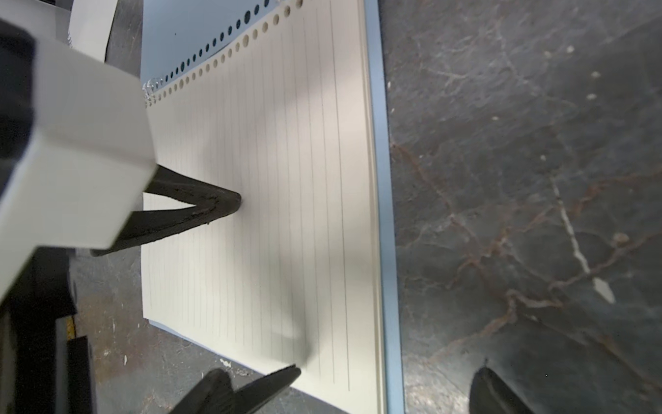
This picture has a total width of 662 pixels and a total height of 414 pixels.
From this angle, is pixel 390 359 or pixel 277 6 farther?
pixel 277 6

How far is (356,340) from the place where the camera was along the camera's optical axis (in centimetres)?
14.1

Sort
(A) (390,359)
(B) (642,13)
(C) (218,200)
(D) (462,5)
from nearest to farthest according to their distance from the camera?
1. (B) (642,13)
2. (D) (462,5)
3. (A) (390,359)
4. (C) (218,200)

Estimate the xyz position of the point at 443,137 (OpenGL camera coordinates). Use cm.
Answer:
(4.0, 2.3, -11.3)

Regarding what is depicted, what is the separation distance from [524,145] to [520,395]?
7.0 cm

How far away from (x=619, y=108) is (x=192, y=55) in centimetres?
25.5

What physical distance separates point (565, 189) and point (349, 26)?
10.4cm

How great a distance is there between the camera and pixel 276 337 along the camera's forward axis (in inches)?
7.07

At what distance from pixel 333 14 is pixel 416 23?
4.5cm

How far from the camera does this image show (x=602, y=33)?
8.2 centimetres

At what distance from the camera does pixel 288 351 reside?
17.3 cm

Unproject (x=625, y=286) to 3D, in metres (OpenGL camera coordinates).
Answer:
(0.075, -0.019, -0.080)

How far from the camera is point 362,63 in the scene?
137 mm

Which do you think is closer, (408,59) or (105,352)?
(408,59)

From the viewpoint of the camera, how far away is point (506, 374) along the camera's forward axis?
0.330ft

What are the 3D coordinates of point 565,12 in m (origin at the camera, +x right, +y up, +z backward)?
(0.066, 0.051, -0.087)

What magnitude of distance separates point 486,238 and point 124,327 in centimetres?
38.1

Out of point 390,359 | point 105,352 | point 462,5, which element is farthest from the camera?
point 105,352

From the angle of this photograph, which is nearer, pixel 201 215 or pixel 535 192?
pixel 535 192

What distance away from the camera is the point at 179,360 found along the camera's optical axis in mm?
266

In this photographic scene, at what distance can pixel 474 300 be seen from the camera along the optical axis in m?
0.107

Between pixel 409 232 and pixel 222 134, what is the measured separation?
5.68 inches

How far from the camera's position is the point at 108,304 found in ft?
1.303
